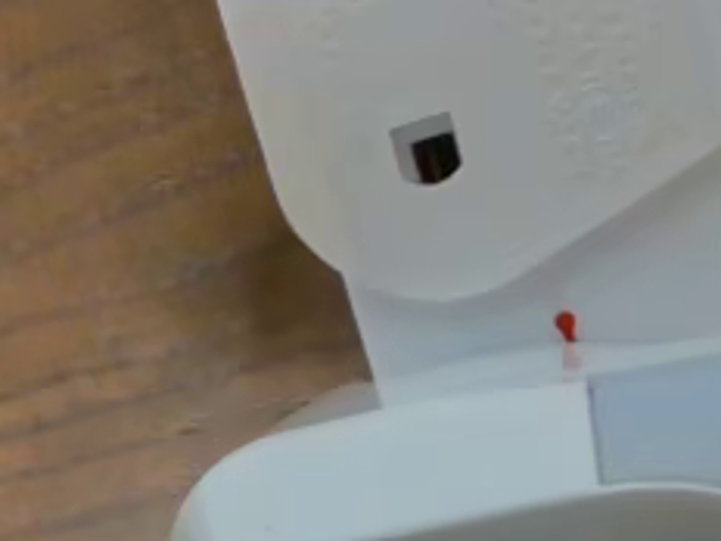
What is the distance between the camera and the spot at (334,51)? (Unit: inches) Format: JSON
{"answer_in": 3.9}

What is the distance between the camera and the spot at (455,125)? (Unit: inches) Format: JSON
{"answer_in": 3.8}

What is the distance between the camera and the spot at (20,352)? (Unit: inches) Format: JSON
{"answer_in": 5.7}

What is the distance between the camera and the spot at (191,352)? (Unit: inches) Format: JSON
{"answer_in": 5.5}

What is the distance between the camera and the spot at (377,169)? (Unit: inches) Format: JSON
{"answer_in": 3.9}

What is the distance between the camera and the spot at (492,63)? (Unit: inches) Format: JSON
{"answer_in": 3.7}

